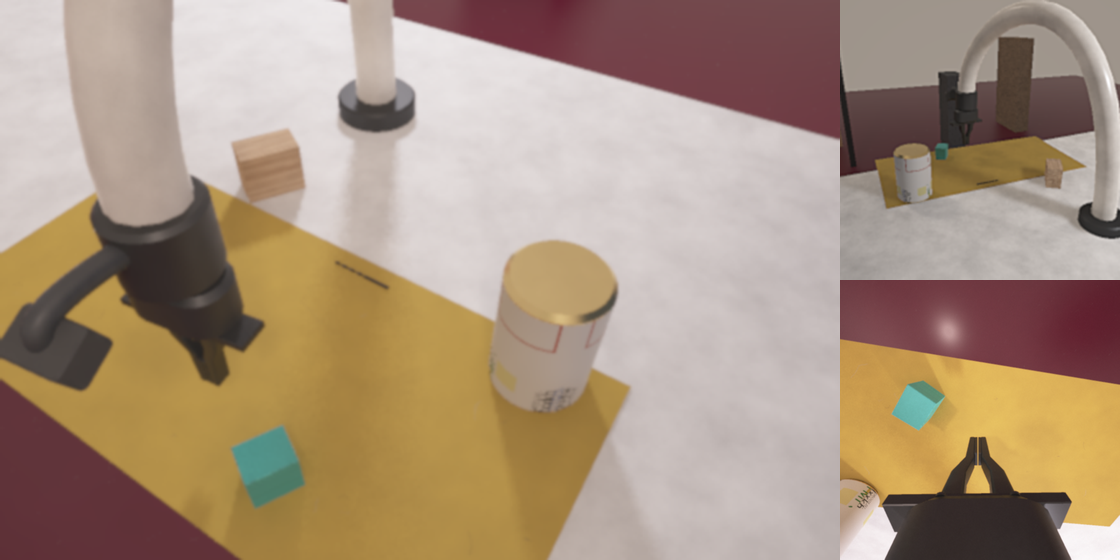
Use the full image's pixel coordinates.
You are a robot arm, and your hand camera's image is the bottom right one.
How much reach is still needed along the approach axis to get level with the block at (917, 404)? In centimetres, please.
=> 0.7
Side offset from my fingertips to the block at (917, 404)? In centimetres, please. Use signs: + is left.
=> 5.5
